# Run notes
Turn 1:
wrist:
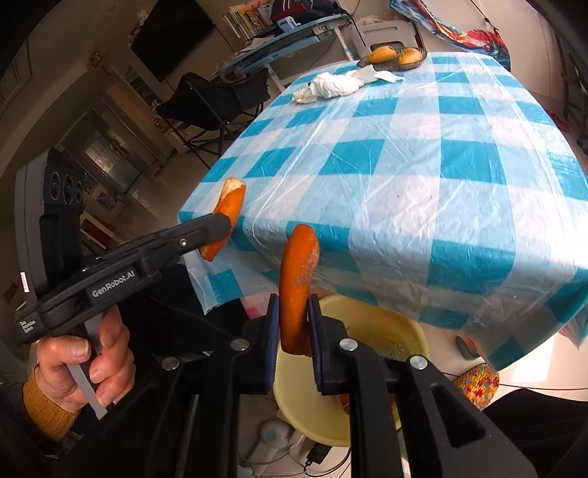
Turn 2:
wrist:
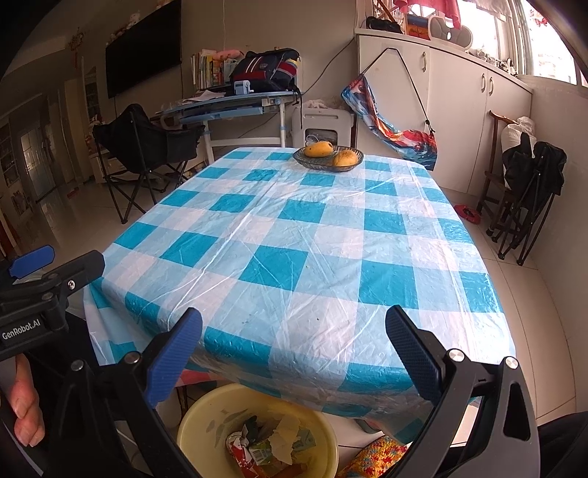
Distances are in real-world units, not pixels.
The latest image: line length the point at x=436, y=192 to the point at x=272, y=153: 374 mm.
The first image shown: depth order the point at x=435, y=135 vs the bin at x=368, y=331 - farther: The bin at x=368, y=331.
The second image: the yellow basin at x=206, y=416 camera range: 257 mm.
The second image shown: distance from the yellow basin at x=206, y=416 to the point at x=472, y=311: 375 mm.
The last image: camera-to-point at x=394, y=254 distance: 225 mm.
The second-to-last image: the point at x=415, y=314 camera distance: 215 mm.
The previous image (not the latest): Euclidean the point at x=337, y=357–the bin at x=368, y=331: 379 mm.
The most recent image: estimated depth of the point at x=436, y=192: 346 mm.
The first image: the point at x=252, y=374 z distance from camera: 67 mm.
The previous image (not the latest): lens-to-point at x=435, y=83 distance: 208 mm.
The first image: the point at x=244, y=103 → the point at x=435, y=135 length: 1102 mm.
